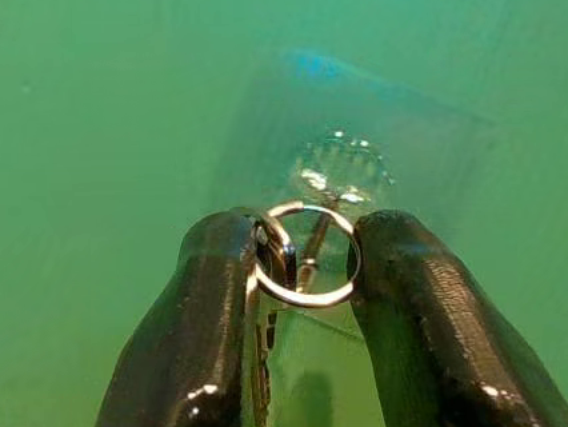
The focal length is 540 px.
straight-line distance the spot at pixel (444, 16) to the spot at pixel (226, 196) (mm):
57
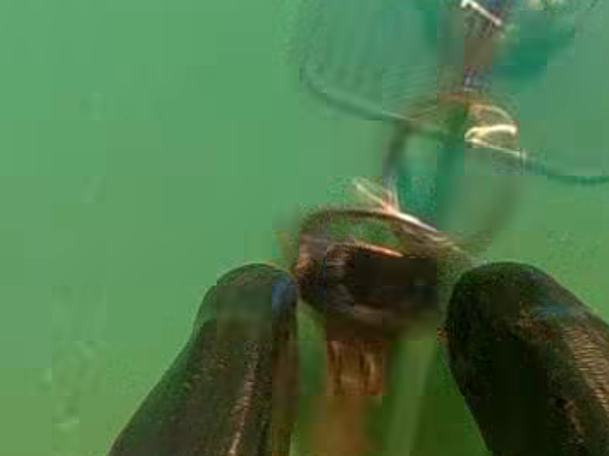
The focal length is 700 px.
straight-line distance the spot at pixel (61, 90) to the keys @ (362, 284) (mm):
58
